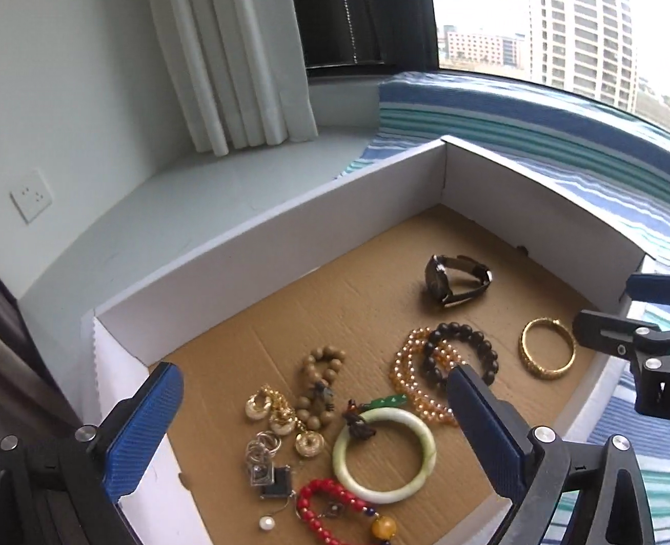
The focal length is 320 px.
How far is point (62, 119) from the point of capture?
1.456ft

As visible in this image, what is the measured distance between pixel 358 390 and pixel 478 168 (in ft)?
0.960

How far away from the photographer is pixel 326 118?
71.4 centimetres

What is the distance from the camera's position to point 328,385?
0.866ft

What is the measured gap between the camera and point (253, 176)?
0.589 metres

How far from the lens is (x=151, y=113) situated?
0.646 meters

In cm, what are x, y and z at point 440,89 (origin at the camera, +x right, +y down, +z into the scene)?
(22.5, -37.7, 55.1)

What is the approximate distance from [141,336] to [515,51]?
0.897m

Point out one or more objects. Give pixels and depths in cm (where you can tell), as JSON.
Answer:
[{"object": "pale jade bangle", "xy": [386, 454]}, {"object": "wooden bead bracelet", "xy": [318, 386]}, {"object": "white cardboard box", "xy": [264, 222], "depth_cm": 29.1}, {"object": "black bead bracelet", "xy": [462, 354]}, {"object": "curtain", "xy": [235, 39], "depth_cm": 51.4}, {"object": "red bead bracelet", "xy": [341, 518]}]

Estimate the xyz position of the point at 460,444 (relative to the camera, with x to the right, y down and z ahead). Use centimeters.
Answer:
(10.1, 13.5, 21.0)

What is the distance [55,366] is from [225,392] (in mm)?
309

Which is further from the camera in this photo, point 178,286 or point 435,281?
point 435,281

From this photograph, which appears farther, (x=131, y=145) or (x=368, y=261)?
(x=131, y=145)

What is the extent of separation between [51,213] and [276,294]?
61.7cm

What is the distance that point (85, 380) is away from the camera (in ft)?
0.581

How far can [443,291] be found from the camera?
30.0cm

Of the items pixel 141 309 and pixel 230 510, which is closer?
pixel 230 510

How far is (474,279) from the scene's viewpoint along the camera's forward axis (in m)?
0.327
